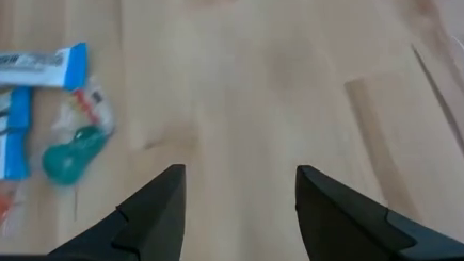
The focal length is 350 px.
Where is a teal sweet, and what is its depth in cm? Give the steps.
Position in the image: (66, 158)
Edges: (50, 177), (99, 128)
Span in the image = sqrt((99 - 50)**2 + (177 - 128)**2) = 69 px
Actual span ~ 4.0 cm
Depth = focal length * actual span / span in the image = 350 * 4.0 / 69 = 20.3 cm
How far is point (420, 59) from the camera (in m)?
0.194
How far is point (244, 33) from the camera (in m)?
0.225
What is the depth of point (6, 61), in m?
0.234
